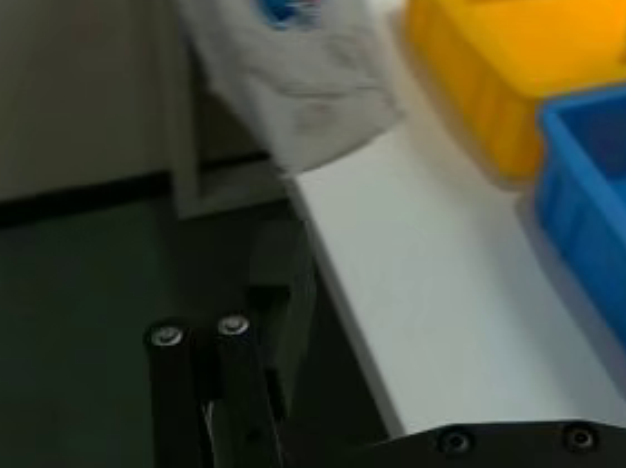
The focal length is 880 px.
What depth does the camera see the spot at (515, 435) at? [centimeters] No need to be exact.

Roughly 12 cm

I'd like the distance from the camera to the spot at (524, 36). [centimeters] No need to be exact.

Roughly 60 cm

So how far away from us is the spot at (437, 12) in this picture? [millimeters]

Roughly 541 mm

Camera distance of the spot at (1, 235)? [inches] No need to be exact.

Roughly 50 in

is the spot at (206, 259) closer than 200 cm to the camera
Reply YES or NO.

YES

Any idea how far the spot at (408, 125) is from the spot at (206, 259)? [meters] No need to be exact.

Roughly 0.70 m

